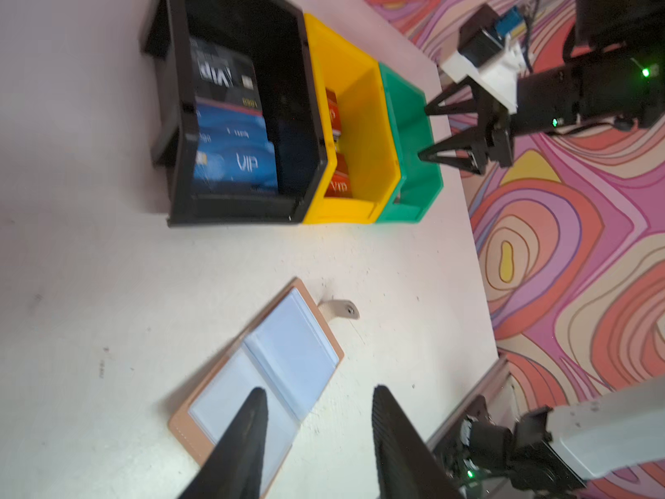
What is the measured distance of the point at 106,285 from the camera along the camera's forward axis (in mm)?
182

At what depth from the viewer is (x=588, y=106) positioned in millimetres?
274

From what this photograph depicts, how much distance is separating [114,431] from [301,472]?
16.9 centimetres

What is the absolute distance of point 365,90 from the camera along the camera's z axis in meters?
0.345

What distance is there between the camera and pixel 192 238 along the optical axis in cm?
22.7

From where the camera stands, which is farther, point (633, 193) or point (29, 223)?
point (633, 193)

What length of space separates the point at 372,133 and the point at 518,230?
0.534 m

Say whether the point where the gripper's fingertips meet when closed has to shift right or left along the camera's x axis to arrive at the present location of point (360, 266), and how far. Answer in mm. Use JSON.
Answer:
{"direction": "right", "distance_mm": 42}

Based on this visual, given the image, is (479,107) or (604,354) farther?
(604,354)

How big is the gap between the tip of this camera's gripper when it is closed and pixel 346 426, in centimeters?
25.7

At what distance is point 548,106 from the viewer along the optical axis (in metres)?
0.287

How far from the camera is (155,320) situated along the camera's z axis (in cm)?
19.9

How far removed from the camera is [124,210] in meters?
0.196

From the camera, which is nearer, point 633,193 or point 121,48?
point 121,48

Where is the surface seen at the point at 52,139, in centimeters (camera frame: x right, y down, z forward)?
(-18.5, -6.8, 17.4)

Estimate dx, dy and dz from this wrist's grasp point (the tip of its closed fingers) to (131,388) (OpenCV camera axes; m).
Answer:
(-0.131, 0.038, 0.089)

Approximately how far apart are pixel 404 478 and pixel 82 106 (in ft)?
0.887

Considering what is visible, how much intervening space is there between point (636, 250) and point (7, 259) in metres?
0.869

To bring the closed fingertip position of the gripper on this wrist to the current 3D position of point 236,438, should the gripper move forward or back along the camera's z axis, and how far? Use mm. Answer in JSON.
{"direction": "back", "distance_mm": 25}

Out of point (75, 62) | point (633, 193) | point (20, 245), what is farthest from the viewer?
point (633, 193)

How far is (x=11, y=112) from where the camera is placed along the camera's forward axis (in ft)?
0.531

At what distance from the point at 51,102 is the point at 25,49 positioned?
0.033 metres

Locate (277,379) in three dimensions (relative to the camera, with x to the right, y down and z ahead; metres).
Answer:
(-0.050, 0.110, 0.251)

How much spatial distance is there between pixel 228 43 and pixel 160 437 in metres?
0.313

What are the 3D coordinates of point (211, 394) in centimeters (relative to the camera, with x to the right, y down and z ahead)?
(-9.2, 10.3, 20.9)

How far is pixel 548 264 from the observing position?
0.655m

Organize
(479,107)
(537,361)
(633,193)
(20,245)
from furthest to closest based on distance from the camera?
(537,361), (633,193), (479,107), (20,245)
